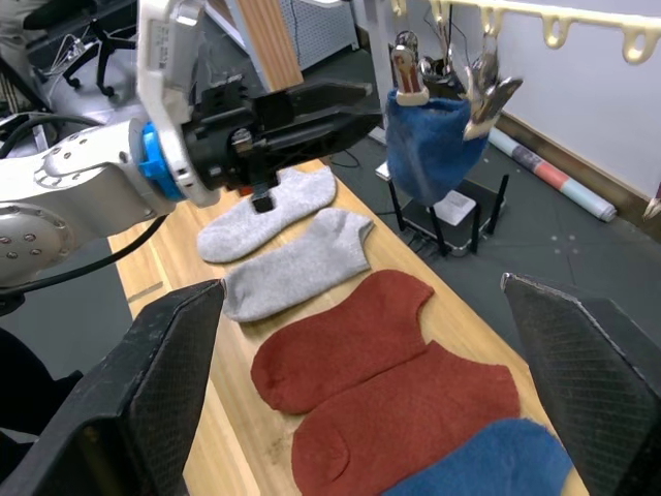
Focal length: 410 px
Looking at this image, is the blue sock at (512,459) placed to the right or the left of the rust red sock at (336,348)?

right

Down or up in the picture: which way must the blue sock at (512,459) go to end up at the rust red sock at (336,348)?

up

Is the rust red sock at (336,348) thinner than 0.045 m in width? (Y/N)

N

